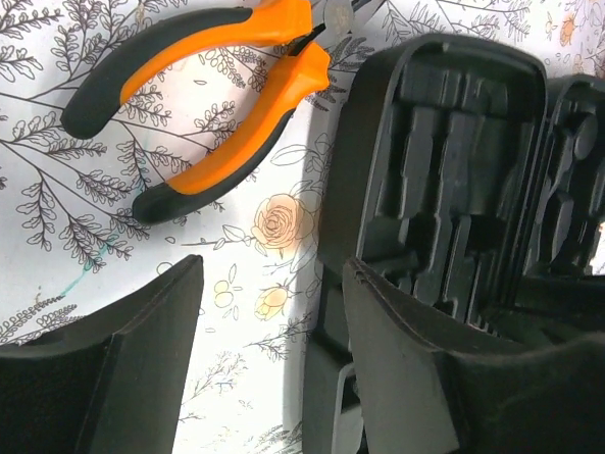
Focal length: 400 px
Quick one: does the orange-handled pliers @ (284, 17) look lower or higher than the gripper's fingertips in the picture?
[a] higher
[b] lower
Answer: [a]
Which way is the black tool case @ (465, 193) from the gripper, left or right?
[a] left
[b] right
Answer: [b]
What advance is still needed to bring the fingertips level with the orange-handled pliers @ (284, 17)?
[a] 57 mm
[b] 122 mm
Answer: [a]
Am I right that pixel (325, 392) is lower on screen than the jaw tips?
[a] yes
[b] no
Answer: [a]
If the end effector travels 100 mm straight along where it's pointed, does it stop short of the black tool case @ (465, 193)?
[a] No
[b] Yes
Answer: [a]
